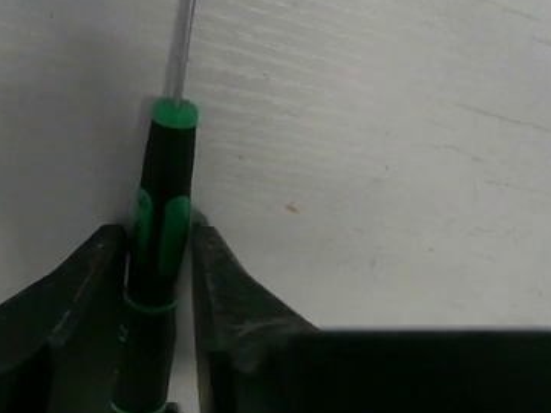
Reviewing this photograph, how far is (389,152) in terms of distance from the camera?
0.487ft

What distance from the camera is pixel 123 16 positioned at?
11.9 centimetres

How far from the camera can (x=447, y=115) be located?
14.6 cm

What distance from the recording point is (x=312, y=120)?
0.140 m

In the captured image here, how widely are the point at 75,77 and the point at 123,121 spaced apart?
0.015 metres

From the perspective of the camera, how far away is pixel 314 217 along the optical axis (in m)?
0.155

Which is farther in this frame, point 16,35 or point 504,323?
point 504,323

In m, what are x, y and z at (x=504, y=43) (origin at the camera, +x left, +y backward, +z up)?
(-0.050, -0.139, 0.036)

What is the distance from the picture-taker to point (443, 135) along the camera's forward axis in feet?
0.488

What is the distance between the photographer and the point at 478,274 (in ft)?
0.573

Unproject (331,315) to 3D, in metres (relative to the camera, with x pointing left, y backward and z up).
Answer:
(-0.015, -0.174, -0.030)

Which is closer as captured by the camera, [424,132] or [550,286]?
[424,132]

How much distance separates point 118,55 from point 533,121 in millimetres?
98

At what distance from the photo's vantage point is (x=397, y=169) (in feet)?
0.497

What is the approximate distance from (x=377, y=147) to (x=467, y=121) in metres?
0.022

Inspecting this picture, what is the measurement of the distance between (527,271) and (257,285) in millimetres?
103

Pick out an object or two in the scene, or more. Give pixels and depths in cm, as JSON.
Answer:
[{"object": "table", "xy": [466, 104], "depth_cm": 14.5}, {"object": "screwdriver", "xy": [166, 158], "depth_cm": 12.9}]

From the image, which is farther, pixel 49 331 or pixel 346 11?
pixel 346 11
